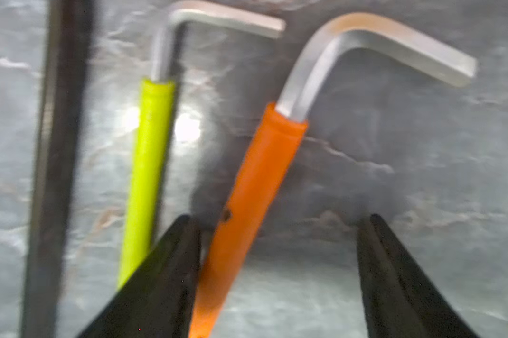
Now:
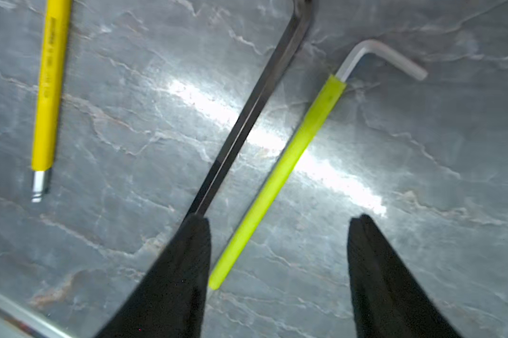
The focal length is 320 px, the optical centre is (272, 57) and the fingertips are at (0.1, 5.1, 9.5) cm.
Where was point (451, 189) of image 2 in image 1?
[385, 190]
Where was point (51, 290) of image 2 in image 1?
out of view
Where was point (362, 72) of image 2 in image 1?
[201, 57]
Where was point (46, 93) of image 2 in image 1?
out of view
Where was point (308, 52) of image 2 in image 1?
[111, 52]
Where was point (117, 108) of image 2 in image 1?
out of view
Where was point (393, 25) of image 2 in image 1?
out of view
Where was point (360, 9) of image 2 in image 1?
out of view
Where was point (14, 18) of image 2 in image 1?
out of view
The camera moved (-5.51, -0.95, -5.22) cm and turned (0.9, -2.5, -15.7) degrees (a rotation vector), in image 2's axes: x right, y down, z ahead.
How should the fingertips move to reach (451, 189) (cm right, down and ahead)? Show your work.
Match in image 1: (385, 190)
Lens distortion: small
Without the rotation = (385, 190) rotated by (-0.9, 2.5, 15.7) degrees = (360, 226)
Disparity in x = 360 − 451 = -91 px
Pixels from centre = 360 − 272 = 88 px
Depth = (focal length × move right − pixels from centre × move ahead) ÷ disparity = (320 × (-5.51) − 88 × (-5.22)) ÷ (-91) = (-1763.2 − (-459.36)) ÷ (-91) = -1303.84 ÷ (-91) = 14.3 cm
Right of the camera ≈ 8.0 cm
Down from the camera ≈ 5.5 cm
From the fingertips = (right, down, depth) − fingertips = (8.0, 5.5, 14.3) − (0.1, 5.1, 9.5) = (7.9, 0.4, 4.8) cm
If I closed now, would that point be between the fingertips? no
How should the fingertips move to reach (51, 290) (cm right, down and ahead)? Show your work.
Match in image 1: out of view, so can't triangulate
Depth ≈ 18.8 cm
Right of the camera ≈ -13.1 cm
Down from the camera ≈ 12.8 cm
From the fingertips = (right, down, depth) − fingertips = (-13.1, 12.8, 18.8) − (0.1, 5.1, 9.5) = (-13.2, 7.7, 9.3) cm
If I closed now, would that point be between the fingertips? no
